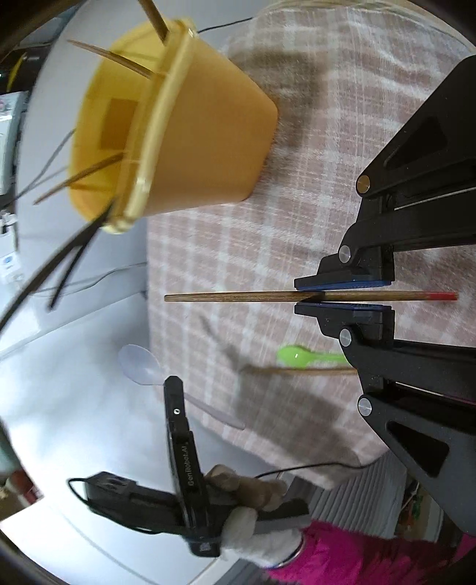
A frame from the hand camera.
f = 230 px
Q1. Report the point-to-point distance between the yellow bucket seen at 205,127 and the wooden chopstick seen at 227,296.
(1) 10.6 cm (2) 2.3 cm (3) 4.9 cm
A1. (1)

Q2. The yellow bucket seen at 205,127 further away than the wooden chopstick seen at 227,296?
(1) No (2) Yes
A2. (1)

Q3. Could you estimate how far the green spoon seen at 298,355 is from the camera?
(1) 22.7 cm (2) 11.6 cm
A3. (1)

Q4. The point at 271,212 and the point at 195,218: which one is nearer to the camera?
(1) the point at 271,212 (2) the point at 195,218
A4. (1)

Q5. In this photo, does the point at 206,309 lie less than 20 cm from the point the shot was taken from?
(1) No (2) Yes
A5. (1)

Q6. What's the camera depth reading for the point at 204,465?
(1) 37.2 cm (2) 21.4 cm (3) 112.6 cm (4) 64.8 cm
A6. (1)

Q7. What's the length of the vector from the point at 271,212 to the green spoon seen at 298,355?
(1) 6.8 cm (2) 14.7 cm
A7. (2)

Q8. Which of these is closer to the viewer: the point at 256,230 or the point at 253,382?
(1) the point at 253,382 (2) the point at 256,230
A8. (2)

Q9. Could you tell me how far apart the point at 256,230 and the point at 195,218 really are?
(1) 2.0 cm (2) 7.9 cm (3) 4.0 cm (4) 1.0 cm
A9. (2)

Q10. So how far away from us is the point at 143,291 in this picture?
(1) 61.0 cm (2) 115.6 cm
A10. (1)

